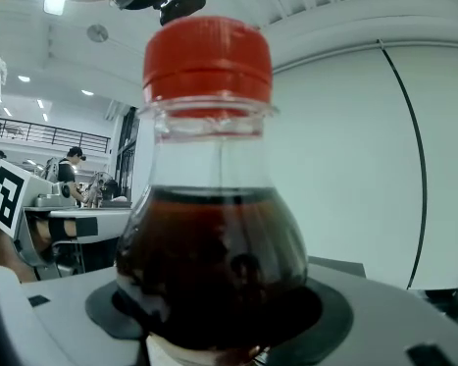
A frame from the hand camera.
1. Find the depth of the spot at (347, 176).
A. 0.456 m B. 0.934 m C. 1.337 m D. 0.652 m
B.
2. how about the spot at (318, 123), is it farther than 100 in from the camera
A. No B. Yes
A.
